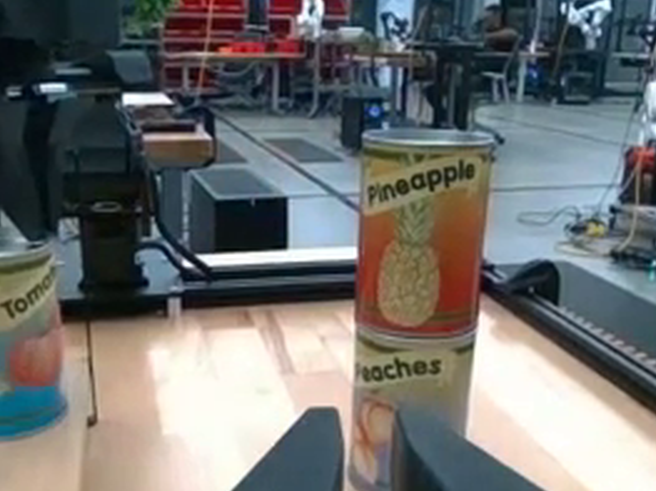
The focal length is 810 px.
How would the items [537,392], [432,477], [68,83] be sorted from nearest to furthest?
[432,477]
[68,83]
[537,392]

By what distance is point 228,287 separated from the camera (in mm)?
774

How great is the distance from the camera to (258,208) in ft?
6.319

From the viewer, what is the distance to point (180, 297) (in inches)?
29.67

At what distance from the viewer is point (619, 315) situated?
315.1 cm

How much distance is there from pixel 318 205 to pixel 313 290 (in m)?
2.974

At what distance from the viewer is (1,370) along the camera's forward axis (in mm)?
406

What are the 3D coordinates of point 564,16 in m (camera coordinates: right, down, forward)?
(1.384, -1.338, 4.913)

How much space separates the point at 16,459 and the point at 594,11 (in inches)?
200.30

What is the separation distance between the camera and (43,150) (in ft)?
1.431

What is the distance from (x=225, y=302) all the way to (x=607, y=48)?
4.746m

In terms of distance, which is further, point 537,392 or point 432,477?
point 537,392

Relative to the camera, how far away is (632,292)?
3.425 meters

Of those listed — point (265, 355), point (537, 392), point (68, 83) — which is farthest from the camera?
point (265, 355)

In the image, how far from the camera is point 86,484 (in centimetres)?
45.3

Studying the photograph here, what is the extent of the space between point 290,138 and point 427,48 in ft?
3.152

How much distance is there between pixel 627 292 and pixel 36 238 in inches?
130.47

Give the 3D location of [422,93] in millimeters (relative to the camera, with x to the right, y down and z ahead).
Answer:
(559, -903, 4958)

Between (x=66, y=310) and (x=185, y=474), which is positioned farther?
(x=66, y=310)

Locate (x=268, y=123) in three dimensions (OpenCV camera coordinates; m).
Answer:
(-0.381, -0.750, 5.078)

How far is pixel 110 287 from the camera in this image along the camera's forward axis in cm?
73.9

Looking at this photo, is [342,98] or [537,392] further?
[342,98]

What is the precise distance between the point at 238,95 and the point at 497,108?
164.7cm
